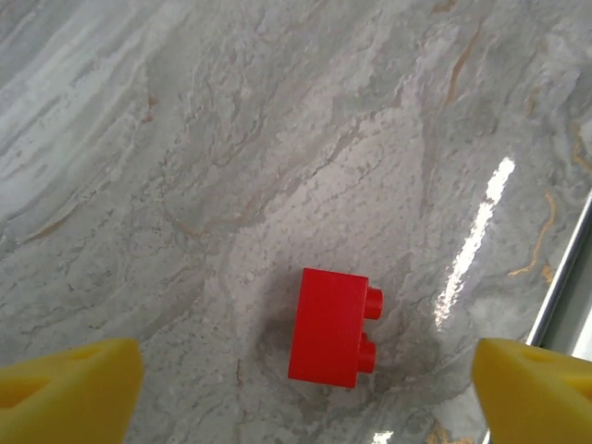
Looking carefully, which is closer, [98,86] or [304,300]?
[304,300]

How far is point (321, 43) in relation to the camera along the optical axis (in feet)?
0.485

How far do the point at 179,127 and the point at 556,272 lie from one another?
155 mm

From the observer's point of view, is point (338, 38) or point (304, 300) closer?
point (304, 300)

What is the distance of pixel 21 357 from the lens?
0.136 m

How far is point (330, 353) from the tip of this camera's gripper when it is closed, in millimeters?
12

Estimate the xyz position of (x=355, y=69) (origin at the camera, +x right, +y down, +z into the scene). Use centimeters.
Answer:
(2.2, -6.2, 14.6)

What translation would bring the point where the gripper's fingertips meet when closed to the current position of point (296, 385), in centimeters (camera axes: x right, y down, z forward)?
(-0.3, 2.4, 3.8)

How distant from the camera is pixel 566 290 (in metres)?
0.136

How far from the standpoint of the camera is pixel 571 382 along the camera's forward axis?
6.8cm

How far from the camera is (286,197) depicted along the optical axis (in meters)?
0.140

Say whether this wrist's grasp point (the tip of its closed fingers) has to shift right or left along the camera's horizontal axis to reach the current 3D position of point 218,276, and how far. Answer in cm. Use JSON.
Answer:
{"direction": "left", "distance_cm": 3.2}

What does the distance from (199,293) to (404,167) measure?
0.092 m

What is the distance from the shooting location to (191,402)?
0.431 feet

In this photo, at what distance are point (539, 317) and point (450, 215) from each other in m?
0.050

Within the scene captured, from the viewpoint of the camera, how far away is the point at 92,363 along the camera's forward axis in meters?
0.075

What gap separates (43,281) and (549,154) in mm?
202

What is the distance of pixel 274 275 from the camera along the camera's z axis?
0.448 ft

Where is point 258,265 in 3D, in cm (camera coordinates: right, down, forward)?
(-1.6, 1.6, 13.7)

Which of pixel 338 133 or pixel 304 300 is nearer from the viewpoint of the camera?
pixel 304 300

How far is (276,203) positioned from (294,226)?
1.1cm

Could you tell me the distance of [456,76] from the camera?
0.144 metres

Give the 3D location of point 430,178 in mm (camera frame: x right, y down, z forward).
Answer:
(50, -17, 139)

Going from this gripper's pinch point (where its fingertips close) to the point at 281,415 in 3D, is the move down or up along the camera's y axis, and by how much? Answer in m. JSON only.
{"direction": "down", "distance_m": 0.035}

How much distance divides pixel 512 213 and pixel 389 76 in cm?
7.2
